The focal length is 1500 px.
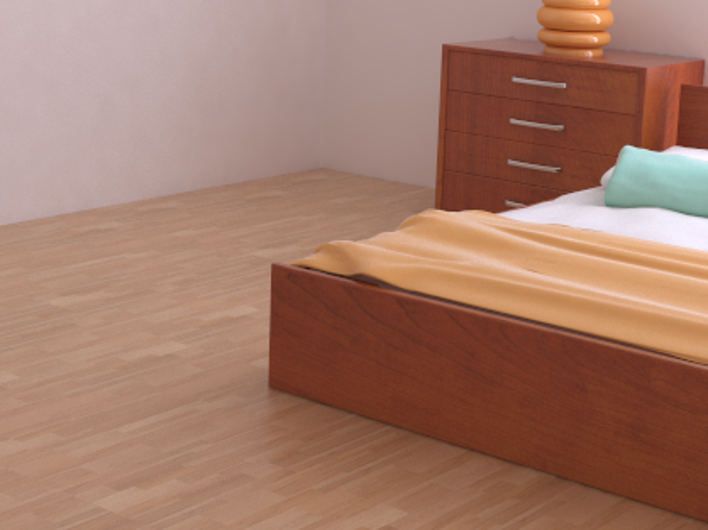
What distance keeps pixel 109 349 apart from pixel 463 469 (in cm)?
110

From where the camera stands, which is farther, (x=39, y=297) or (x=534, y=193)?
(x=534, y=193)

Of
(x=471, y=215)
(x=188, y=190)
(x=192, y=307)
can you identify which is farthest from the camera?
(x=188, y=190)

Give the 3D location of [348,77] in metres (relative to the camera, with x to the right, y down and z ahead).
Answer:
(-0.02, -0.76, 6.07)

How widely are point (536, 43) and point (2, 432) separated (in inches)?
113

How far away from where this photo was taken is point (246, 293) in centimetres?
430

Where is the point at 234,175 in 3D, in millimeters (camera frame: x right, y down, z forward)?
(-463, -350, 5846)

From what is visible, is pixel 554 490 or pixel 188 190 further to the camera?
pixel 188 190

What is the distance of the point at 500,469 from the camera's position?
10.0 ft

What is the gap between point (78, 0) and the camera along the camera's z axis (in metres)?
5.09

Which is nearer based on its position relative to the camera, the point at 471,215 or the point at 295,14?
the point at 471,215

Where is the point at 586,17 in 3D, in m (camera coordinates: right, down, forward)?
(0.78, -0.83, 4.98)

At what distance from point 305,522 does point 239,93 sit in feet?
10.6

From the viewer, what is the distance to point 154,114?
17.9ft

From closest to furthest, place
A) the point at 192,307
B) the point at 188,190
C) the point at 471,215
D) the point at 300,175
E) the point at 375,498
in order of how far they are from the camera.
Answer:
the point at 375,498
the point at 471,215
the point at 192,307
the point at 188,190
the point at 300,175

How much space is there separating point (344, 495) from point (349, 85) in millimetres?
3375

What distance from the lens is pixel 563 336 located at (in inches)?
117

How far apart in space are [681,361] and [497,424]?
1.49 ft

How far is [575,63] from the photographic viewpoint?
4917mm

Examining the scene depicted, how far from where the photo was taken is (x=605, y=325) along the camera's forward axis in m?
2.98

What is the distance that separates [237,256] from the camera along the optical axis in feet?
15.5

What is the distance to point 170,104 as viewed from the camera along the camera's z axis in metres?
5.51

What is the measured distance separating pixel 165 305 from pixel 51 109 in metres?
1.24
